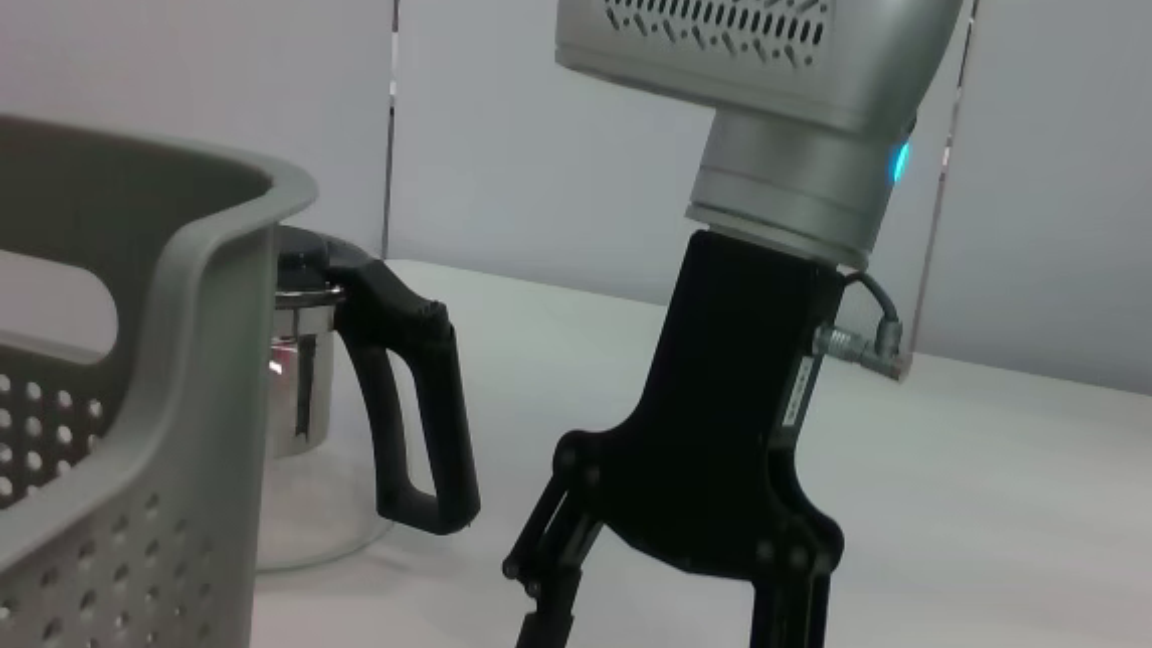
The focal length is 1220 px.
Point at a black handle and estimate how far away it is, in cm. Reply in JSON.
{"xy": [382, 316], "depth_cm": 46.0}
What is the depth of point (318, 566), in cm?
49.1
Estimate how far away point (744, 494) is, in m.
0.319
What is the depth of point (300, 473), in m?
0.544
